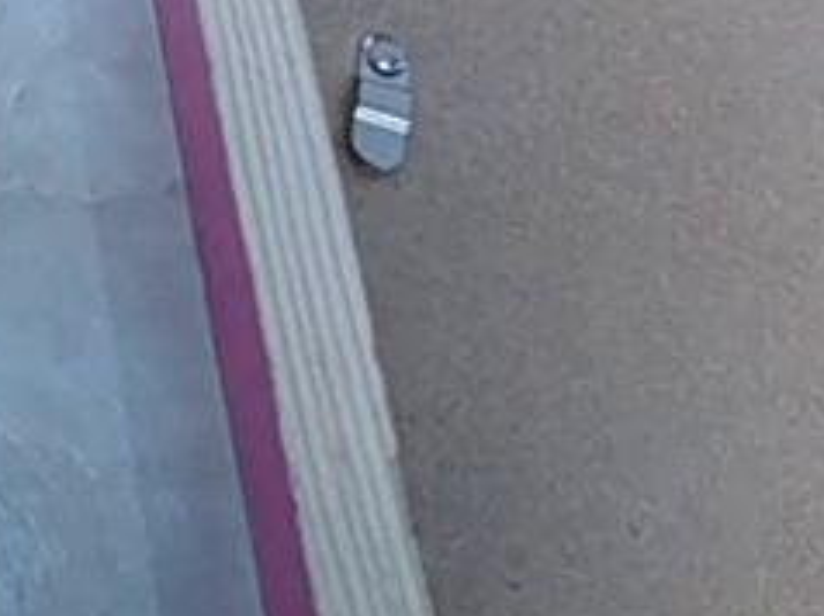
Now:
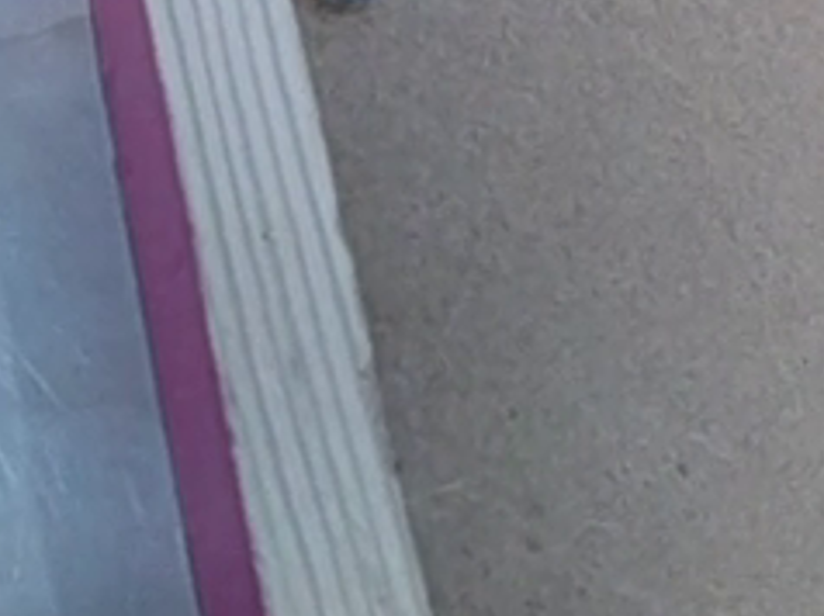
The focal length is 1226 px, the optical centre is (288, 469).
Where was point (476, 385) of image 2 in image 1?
[476, 469]
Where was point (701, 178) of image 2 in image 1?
[657, 303]
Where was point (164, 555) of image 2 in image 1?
[246, 593]
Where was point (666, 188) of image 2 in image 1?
[628, 313]
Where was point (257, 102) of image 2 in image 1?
[316, 263]
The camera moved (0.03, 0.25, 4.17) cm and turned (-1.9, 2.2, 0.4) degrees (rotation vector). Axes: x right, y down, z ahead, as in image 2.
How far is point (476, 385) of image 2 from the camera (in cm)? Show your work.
In image 1: (476, 469)
Lens distortion: small
With the camera's turn undone = (476, 469) rotated by (1.9, -2.2, -0.4) degrees = (428, 427)
Shift in x = 428 - 476 = -48 px
Pixels from centre = 428 - 288 = 140 px
Depth = (focal length * move right - pixels from centre * move ahead) / shift = (1226 * 0.03 - 140 * 4.17) / (-48) = (36.78 - 583.8) / (-48) = -547.02 / (-48) = 11.4 cm
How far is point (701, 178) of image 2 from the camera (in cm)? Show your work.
In image 1: (657, 303)
Lens distortion: too large to triangulate
Estimated depth ≈ 12.9 cm
